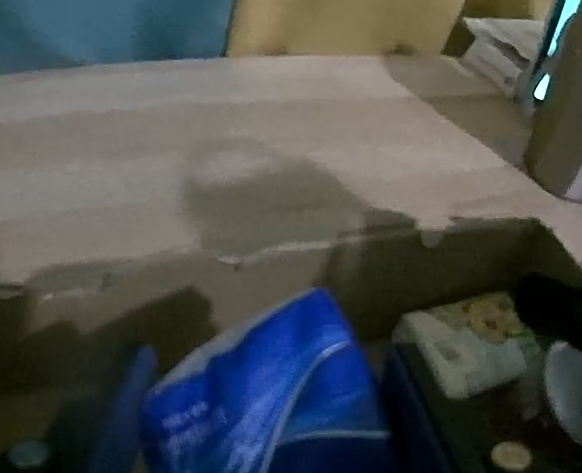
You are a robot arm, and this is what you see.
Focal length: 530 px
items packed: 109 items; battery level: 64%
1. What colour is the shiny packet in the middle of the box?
The shiny packet is bright blue.
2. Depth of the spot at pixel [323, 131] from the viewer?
From the viewpoint of this photo, the spot at pixel [323, 131] is 36.9 centimeters away.
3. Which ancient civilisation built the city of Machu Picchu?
the Inca
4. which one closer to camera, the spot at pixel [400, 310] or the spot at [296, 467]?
Comparing the spot at pixel [400, 310] with the spot at [296, 467], the nearer to the camera is the spot at [296, 467].
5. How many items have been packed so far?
So far, 109 items have been packed.
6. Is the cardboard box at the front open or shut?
open at the top
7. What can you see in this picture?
I can see an open cardboard box holding a shiny packet and a small pale pack, with a striped wood-look surface behind it.
